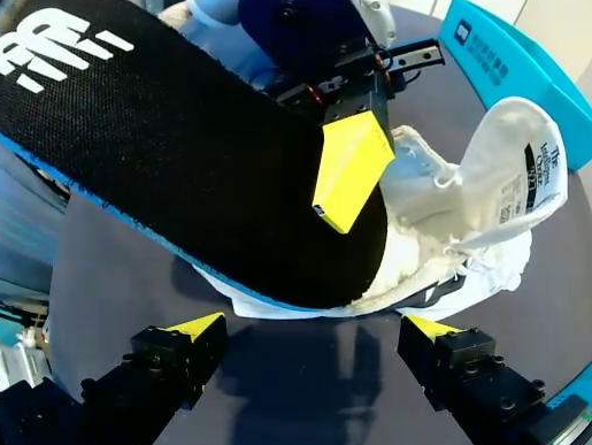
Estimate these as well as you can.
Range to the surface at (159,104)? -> Around 46 millimetres
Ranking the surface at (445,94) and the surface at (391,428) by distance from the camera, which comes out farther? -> The surface at (445,94)
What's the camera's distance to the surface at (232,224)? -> Around 63 millimetres
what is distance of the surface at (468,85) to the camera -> Around 308 millimetres
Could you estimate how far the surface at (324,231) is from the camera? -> Around 88 millimetres
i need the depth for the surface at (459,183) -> Around 113 millimetres
